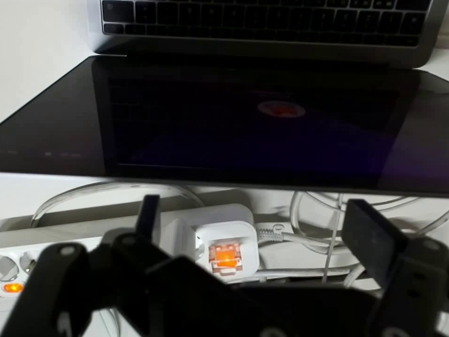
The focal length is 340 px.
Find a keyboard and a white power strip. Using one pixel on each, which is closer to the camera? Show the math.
Keyboard: pixel (376, 22), depth ~ 29.1 cm
White power strip: pixel (218, 223), depth ~ 34.6 cm
Compare the depths: 29.1 < 34.6
Closer to the camera: keyboard
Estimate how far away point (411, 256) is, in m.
0.10
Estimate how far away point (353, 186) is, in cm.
13.6
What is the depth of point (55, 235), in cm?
38.3
